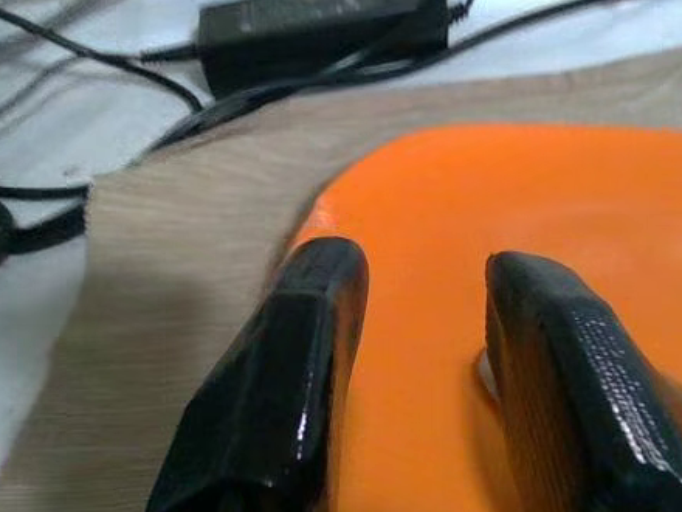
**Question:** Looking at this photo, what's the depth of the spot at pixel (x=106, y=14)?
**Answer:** Maybe 363 mm.

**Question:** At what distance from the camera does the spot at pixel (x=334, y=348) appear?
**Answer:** 71 mm or so.

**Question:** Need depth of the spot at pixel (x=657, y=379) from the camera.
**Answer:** It's roughly 65 mm from the lens.

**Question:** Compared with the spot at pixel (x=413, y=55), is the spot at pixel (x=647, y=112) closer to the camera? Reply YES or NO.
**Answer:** YES

